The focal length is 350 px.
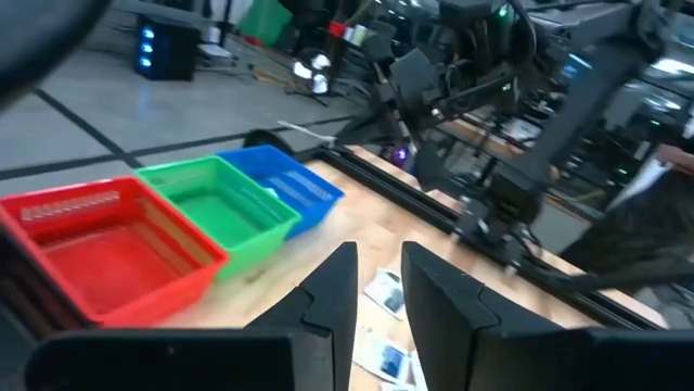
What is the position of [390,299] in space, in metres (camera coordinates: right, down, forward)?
(0.051, 0.123, 0.431)

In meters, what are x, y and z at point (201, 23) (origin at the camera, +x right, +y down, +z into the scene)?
(-1.378, -1.631, 3.242)

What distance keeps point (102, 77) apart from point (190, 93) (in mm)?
648

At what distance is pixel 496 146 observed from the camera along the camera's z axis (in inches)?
69.02

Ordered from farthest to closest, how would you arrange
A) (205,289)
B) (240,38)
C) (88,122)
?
(240,38) → (88,122) → (205,289)

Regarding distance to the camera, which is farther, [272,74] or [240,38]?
[240,38]

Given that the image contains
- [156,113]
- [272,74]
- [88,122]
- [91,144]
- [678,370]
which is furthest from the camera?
[272,74]

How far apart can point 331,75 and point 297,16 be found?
5.313 ft

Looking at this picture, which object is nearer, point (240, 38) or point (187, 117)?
point (187, 117)

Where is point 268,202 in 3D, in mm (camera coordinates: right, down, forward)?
(-98, 4, 425)

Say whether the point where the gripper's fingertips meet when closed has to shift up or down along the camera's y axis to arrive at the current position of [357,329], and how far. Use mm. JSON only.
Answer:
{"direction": "down", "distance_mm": 119}

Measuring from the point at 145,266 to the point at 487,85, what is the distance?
1.288 ft

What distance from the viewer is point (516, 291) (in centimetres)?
55.6

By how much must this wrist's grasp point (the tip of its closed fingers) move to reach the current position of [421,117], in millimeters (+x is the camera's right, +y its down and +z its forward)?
(65, -103, 256)

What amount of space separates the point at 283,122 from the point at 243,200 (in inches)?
118.50

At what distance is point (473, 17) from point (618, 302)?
600mm

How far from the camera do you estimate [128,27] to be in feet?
10.061

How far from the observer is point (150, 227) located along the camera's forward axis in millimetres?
354

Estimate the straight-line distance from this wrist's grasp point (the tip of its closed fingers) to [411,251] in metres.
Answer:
0.015

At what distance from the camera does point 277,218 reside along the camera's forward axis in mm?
422

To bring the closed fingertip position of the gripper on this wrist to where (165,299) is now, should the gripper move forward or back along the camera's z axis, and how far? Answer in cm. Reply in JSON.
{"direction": "forward", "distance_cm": 15.8}

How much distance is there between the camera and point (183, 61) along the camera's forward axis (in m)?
3.178

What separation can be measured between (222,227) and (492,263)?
0.447 m

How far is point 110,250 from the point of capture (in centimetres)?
33.5

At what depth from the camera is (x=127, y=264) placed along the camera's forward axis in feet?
1.082

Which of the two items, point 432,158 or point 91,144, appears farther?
point 91,144

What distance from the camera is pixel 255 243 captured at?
349 mm
